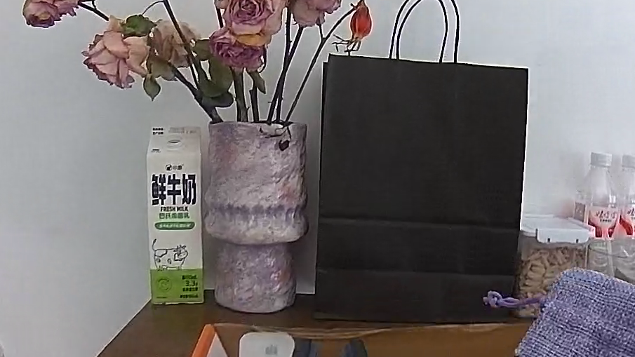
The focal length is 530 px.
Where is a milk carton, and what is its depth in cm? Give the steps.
Position in the image: (172, 147)
Opposite edges: (173, 127), (177, 302)
Apparent span = √((177 - 173)² + (302 - 127)²) = 175 px
Physical span ≈ 23.5 cm
Distance = focal length × physical span / apparent span = 530 × 23.5 / 175 = 71.2 cm
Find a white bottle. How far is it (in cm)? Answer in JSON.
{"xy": [598, 205], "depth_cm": 70.1}
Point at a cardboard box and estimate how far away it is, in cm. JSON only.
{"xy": [473, 356], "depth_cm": 46.3}
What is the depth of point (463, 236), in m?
0.644
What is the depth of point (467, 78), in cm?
61.9
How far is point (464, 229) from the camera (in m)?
0.644
